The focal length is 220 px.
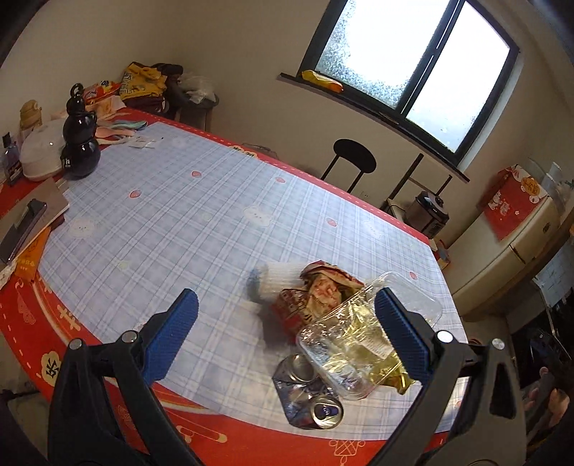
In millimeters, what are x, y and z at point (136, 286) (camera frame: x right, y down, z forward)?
(-231, 88, 274)

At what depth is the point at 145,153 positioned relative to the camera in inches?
19.21

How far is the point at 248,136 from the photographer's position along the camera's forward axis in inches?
53.22

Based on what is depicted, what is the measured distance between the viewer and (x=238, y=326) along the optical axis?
300 mm

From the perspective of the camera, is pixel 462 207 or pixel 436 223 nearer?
pixel 436 223

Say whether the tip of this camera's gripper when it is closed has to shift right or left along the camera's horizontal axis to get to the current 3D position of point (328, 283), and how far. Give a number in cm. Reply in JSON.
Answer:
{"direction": "right", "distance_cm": 5.7}

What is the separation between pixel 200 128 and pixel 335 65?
958 millimetres

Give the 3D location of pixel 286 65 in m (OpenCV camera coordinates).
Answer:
(-0.007, -0.957, 1.030)

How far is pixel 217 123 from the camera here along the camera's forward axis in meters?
1.294

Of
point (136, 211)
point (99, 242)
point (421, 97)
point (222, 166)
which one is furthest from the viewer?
point (421, 97)

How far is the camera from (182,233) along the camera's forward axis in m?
0.374

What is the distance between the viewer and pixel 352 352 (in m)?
0.234

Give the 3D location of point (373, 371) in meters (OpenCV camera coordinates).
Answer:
(0.101, 0.168, 0.207)

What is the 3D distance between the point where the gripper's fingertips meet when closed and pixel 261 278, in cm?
20.1

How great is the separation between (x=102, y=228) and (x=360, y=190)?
61.22 inches

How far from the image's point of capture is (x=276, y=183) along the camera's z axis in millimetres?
584

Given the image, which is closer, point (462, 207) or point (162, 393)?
point (162, 393)

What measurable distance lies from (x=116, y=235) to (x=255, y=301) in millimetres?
280

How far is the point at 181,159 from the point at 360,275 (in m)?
0.529

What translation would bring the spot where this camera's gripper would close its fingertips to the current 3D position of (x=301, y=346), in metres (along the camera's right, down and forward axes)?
(0.017, 0.100, 0.100)

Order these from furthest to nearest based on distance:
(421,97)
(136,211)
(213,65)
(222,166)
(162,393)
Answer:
1. (421,97)
2. (213,65)
3. (222,166)
4. (136,211)
5. (162,393)

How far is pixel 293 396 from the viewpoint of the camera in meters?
0.243

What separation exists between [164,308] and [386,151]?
1.492 m

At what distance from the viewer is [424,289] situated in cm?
49.9

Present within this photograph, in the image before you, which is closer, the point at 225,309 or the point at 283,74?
the point at 225,309

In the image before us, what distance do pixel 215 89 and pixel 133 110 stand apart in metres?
0.674

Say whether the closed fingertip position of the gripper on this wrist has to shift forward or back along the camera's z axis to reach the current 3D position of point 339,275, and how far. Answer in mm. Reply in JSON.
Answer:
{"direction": "forward", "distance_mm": 185}
